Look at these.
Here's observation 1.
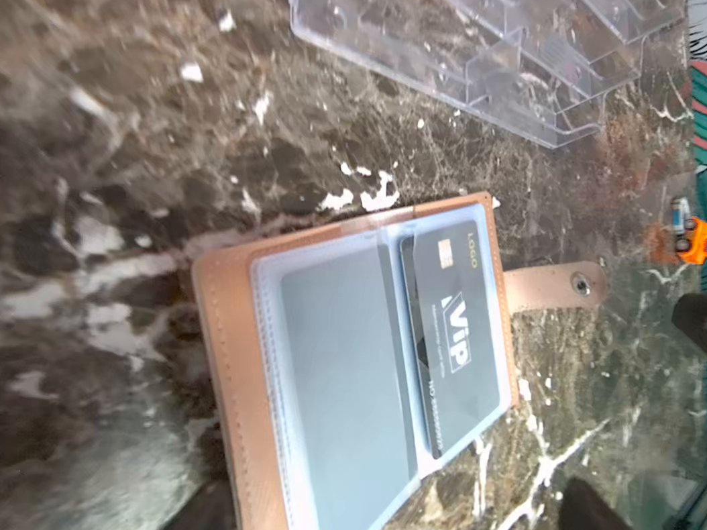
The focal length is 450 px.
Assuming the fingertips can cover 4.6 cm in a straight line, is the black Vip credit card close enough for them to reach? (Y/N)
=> N
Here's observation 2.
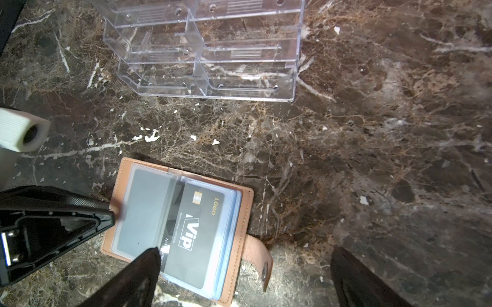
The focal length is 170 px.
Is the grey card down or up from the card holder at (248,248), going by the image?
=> up
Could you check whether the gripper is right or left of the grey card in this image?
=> right
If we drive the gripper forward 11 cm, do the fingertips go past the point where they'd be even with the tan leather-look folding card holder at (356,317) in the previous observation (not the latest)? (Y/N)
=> Y
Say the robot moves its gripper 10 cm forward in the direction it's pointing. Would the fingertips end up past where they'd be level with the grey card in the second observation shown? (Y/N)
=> Y
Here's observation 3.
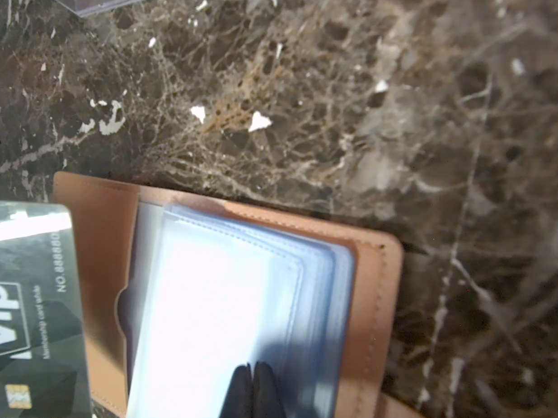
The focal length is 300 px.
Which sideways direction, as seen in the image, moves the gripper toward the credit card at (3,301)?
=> left
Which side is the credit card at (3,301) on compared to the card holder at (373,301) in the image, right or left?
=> left
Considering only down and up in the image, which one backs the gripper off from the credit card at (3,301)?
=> down
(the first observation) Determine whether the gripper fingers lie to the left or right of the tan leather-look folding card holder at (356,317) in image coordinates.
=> right
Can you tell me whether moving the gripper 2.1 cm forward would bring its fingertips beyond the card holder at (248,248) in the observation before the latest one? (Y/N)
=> N
